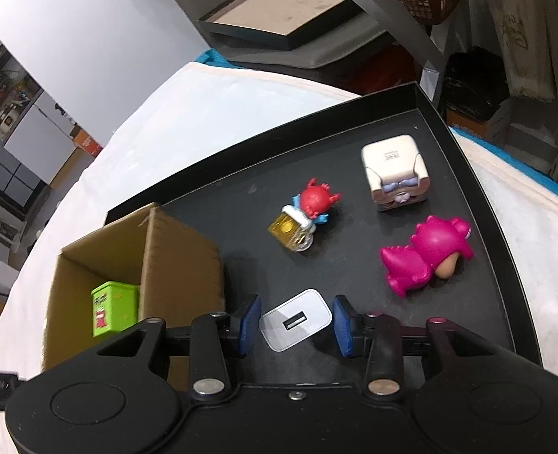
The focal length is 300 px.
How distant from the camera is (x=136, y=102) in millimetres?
1384

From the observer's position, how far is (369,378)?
0.194 ft

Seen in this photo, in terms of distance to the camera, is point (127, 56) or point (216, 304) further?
point (127, 56)

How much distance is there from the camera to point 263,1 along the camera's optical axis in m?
0.604

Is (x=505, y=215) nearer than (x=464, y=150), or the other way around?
(x=505, y=215)

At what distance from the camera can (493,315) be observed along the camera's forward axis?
0.512 feet

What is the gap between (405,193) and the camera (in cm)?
20.3

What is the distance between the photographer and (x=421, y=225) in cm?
17.8

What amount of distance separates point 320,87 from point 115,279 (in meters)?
0.332

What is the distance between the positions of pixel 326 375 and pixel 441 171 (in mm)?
186

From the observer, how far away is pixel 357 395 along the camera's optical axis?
5.4 cm

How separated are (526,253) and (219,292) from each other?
0.777 ft

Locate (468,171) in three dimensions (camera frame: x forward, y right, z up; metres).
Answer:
(0.184, 0.138, 0.041)

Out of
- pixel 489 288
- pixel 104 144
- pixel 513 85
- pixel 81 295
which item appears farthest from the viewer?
pixel 104 144

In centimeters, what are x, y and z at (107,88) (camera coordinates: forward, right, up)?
(124.7, -90.7, 72.1)

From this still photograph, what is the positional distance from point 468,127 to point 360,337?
641 millimetres

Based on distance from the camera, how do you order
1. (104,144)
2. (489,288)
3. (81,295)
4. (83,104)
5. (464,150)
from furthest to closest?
(104,144), (83,104), (81,295), (464,150), (489,288)

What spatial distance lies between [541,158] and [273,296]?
84.6 cm

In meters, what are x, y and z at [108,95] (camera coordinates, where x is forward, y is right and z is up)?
(1.267, -0.906, 0.689)

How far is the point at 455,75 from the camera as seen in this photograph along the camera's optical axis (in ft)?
1.580

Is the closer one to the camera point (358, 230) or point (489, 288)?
point (489, 288)

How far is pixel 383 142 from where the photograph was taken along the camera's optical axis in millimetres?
206

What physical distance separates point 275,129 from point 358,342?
0.233 meters
